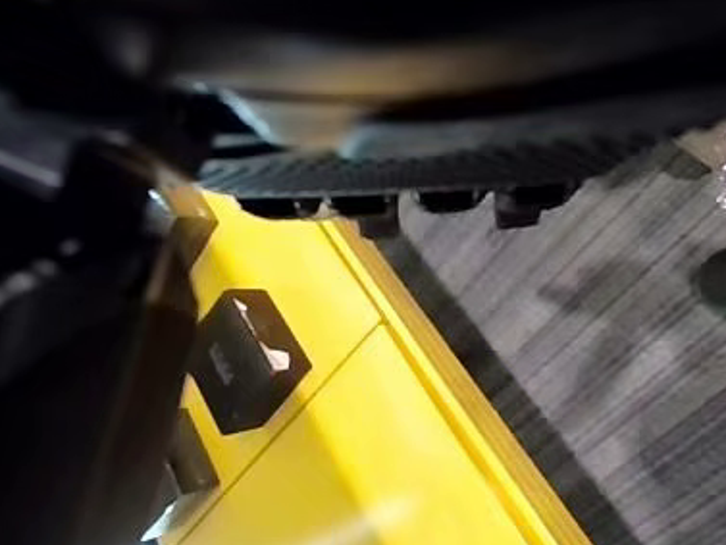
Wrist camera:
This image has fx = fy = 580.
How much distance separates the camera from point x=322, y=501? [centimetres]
55.8
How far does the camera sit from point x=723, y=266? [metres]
0.546
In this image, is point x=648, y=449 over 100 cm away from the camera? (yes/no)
no
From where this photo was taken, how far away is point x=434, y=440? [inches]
19.1
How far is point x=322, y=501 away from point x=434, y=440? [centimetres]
15.0
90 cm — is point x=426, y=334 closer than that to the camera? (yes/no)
yes
